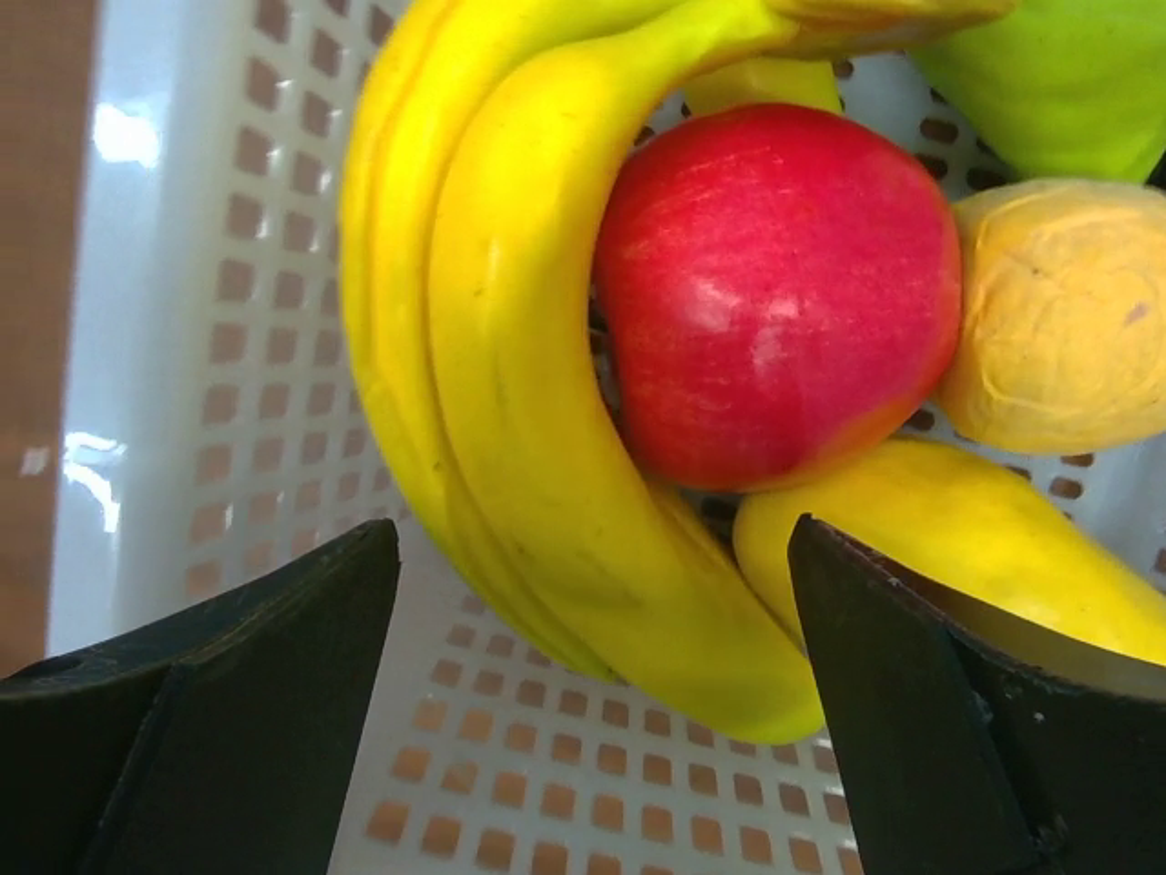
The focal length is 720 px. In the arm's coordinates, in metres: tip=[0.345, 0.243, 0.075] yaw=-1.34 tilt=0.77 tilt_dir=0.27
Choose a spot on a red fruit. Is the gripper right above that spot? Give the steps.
Red fruit: pixel (778, 247)
Spot straight below the gripper: (590, 535)
Error right in the picture ≈ 0.035 m
Error up in the picture ≈ 0.057 m
Picture right, in the arm's axes = (cos(yaw), sin(yaw)) = (cos(-1.34), sin(-1.34)) = (0.229, -0.973)
Picture up, in the arm's axes = (-sin(yaw), cos(yaw)) = (0.973, 0.229)
Move = error right × picture right + error up × picture up = 0.035 × (0.229, -0.973) + 0.057 × (0.973, 0.229) = (0.063, -0.021) m
Target = tip + move = (0.345, 0.243) + (0.063, -0.021) = (0.408, 0.222) m
Distance to move = √(0.063² + (-0.021)²) = 0.066 m
Lined up (within 0.02 m)? 0.066 ≥ 0.02, so no
